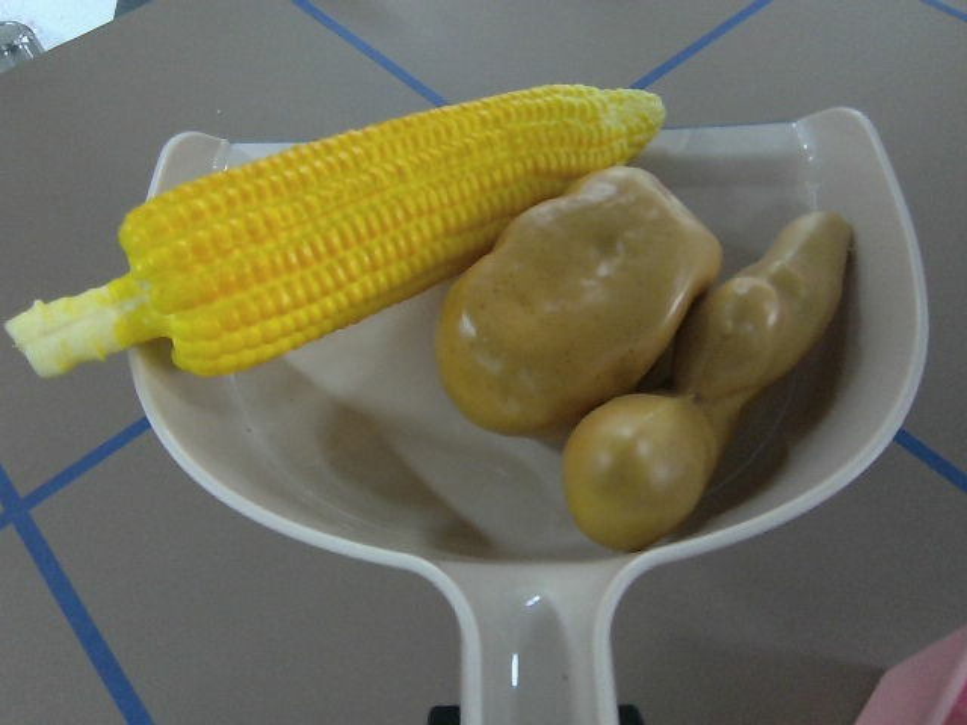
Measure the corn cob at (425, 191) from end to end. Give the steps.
Real span ≈ 19.1 cm
Edges: (24, 352), (660, 98)
Span in pixels = √((660 - 24)² + (352 - 98)²) = 685 px
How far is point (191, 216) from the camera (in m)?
0.164
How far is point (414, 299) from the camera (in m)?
0.209
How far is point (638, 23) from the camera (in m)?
0.612
